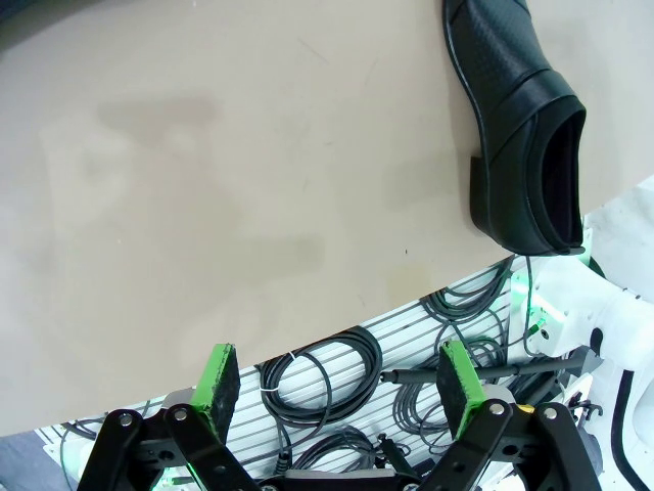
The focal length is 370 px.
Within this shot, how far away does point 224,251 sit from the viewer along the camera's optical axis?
0.852ft

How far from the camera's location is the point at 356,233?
0.287 m

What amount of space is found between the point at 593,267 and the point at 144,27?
2.649 ft

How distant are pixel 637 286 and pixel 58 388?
2.072 meters

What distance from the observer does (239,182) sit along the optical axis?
246mm

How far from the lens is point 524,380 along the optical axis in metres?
0.681

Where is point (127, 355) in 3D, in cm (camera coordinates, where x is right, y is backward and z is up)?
(-16.3, -26.3, -8.7)

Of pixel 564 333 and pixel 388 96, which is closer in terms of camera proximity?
pixel 388 96

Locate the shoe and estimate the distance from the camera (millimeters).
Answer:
(521,134), 215 millimeters

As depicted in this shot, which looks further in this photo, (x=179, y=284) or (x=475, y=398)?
(x=179, y=284)

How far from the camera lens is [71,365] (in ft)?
0.819

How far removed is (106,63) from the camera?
7.44 inches

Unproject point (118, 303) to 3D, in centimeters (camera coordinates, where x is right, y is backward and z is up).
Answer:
(-15.8, -24.7, -4.1)

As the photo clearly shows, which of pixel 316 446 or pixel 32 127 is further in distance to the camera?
pixel 316 446

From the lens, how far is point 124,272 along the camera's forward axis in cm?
24.1

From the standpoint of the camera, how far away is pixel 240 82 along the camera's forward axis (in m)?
0.222

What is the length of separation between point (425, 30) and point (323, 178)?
0.470 ft

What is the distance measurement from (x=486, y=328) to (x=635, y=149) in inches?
15.19
